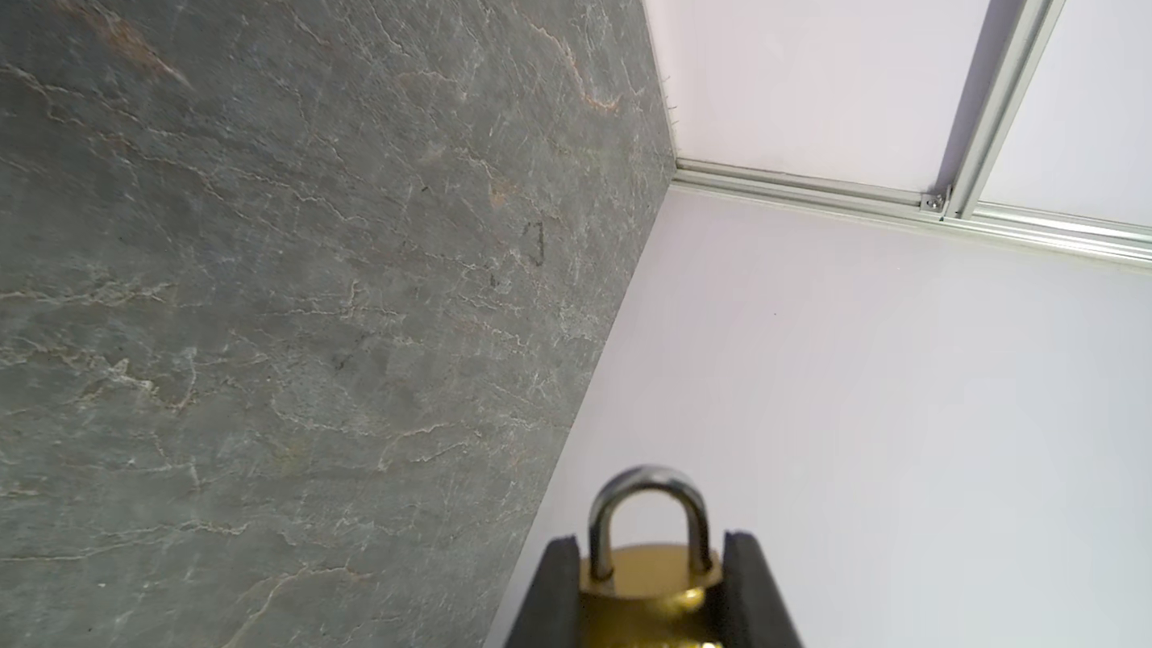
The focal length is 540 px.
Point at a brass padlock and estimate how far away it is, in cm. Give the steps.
Location: (647, 626)
Edges: (581, 593), (707, 593)
Size in the image = 707 - 581 = 126 px
True size ~ 1.8 cm
Depth = focal length * true size / size in the image = 540 * 1.8 / 126 = 7.7 cm
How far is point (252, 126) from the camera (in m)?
0.255
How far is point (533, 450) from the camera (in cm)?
57.2
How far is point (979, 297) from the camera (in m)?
0.689
